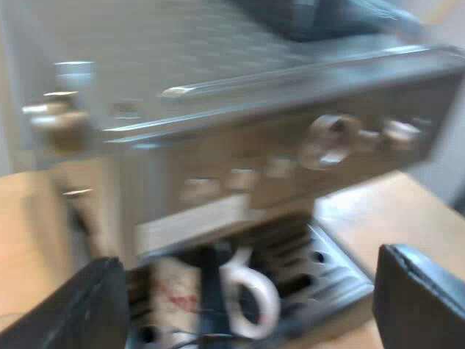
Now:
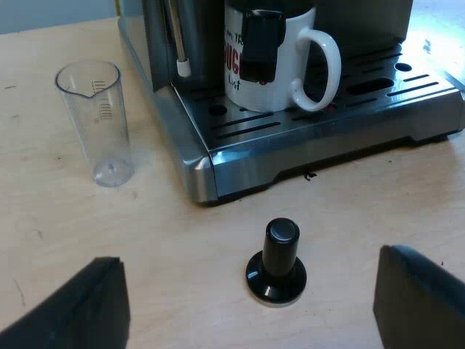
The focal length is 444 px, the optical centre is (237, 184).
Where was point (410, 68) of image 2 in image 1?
[324, 258]
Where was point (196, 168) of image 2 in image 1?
out of view
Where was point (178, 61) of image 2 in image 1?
hidden
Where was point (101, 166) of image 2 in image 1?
out of view
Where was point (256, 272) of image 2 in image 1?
out of view
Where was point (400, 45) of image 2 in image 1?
[310, 227]
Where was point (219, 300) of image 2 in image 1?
out of view
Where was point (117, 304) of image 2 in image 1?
on the gripper
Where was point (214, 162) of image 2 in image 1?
out of view
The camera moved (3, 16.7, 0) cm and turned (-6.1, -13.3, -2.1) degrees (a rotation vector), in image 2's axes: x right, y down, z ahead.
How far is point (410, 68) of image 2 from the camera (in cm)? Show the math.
In image 1: (324, 258)
Lens distortion: small
Corrected for the turn = (324, 258) rotated by (6.1, 13.3, 2.1) degrees = (434, 219)
Parallax in y = 219 − 68 = 151 px
Pixels from centre = 219 − 184 = 35 px
Depth = (focal length × move down − pixels from centre × move ahead) ÷ parallax = (444 × 16.7 − 35 × 0) ÷ 151 = (7414.8 − 0) ÷ 151 = 7414.8 ÷ 151 = 49.1 cm
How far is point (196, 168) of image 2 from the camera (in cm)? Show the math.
In image 1: out of view, so can't triangulate
Estimated depth ≈ 38.7 cm
